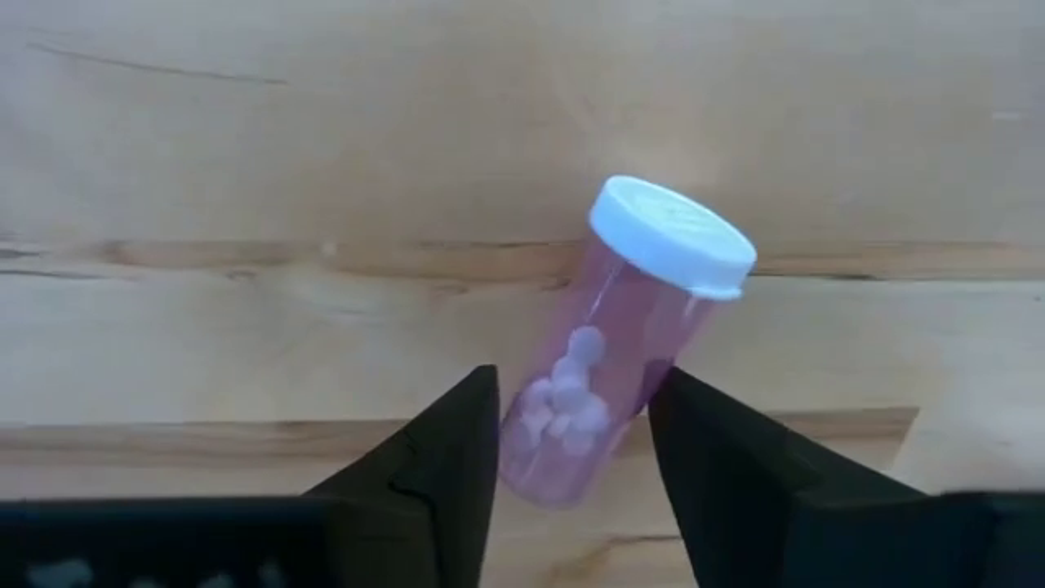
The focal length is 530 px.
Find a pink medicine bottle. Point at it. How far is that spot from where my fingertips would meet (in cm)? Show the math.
Where the fingertips would meet: pixel (582, 385), depth ≈ 10.9 cm
Pink medicine bottle: pixel (608, 353), depth ≈ 9.7 cm
Forward = object depth - fingertip depth = 9.7 - 10.9 = -1.2 cm
Right of the fingertips ≈ 0.4 cm
Down from the fingertips ≈ -0.8 cm
Distance = √(forward² + right² + down²) = √((-1.2)² + 0.4² + (-0.8)²) = 1.5 cm
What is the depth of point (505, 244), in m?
0.104
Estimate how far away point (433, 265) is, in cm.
10.5
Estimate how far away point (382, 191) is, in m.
0.097
